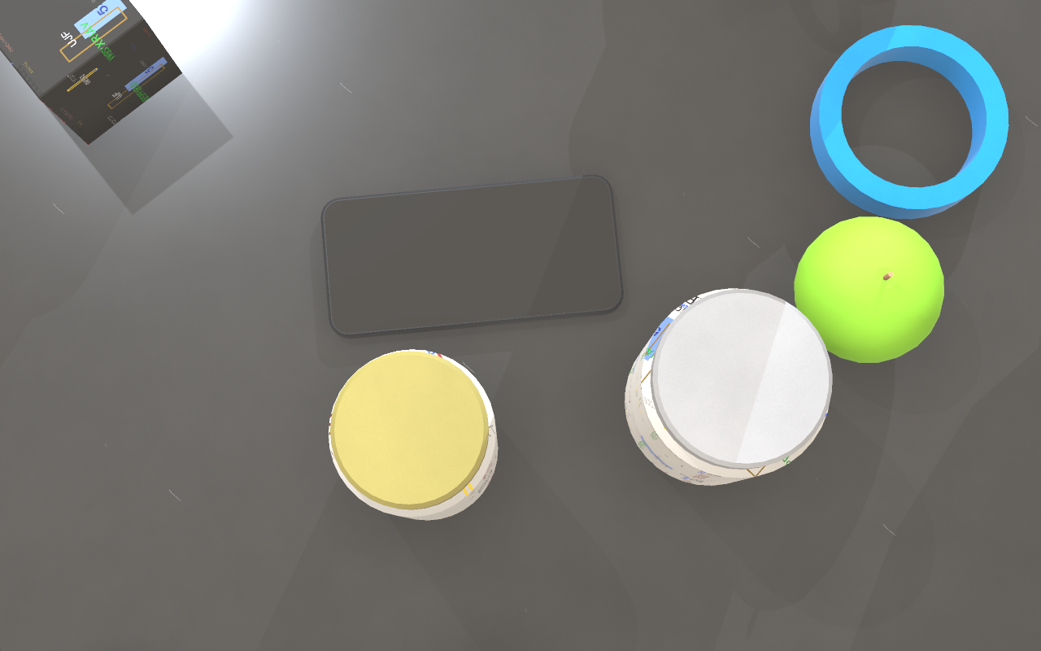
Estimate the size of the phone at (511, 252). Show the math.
Physical span ≈ 15.4 cm
Endpoints: (325, 270), (617, 243)
Span in pixels = sqrt((617 - 325)^2 + (270 - 243)^2) = 293 px
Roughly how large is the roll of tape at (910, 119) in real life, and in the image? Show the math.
Physical span ≈ 10.3 cm
Endpoints: (838, 192), (978, 53)
Span in pixels = sqrt((978 - 838)^2 + (192 - 53)^2) = 197 px
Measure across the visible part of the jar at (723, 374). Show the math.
Physical span ≈ 8.5 cm
Endpoints: (699, 294), (754, 476)
Span in pixels = sqrt((754 - 699)^2 + (476 - 294)^2) = 190 px
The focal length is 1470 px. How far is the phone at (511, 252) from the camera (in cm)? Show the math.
Depth = focal length * physical span / span in pixels = 1470 * 15.4 / 293 = 77.3 cm
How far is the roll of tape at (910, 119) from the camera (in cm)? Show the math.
Depth = focal length * physical span / span in pixels = 1470 * 10.3 / 197 = 76.9 cm
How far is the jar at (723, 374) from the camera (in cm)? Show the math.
Depth = focal length * physical span / span in pixels = 1470 * 8.5 / 190 = 65.8 cm
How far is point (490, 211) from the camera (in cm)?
77.2
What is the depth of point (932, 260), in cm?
72.0
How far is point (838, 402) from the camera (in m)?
0.767
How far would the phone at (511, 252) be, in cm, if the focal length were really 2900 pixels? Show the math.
Depth = focal length * physical span / span in pixels = 2900 * 15.4 / 293 = 152.4 cm
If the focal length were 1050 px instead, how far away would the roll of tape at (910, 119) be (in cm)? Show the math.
Depth = focal length * physical span / span in pixels = 1050 * 10.3 / 197 = 54.9 cm
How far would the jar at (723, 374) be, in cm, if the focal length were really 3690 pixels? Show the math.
Depth = focal length * physical span / span in pixels = 3690 * 8.5 / 190 = 165.1 cm
